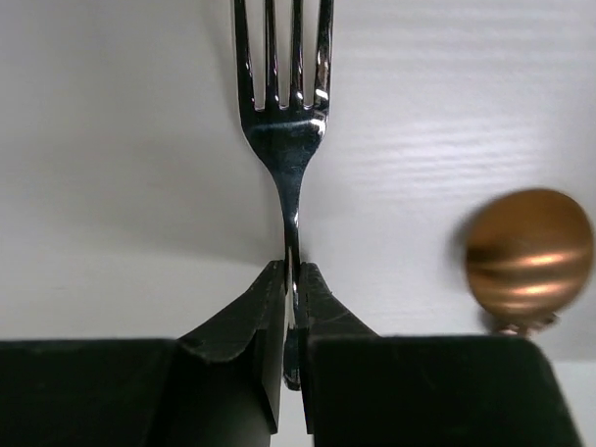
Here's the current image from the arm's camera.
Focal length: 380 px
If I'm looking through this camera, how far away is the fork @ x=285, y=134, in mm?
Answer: The depth is 116 millimetres.
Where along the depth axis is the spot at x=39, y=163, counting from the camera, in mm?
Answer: I'd estimate 130 millimetres.
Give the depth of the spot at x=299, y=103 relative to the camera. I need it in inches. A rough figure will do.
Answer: About 4 inches.
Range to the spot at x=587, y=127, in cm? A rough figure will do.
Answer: I'd say 12 centimetres.
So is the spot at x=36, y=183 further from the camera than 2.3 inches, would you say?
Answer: Yes
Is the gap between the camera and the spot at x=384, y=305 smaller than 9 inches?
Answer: Yes
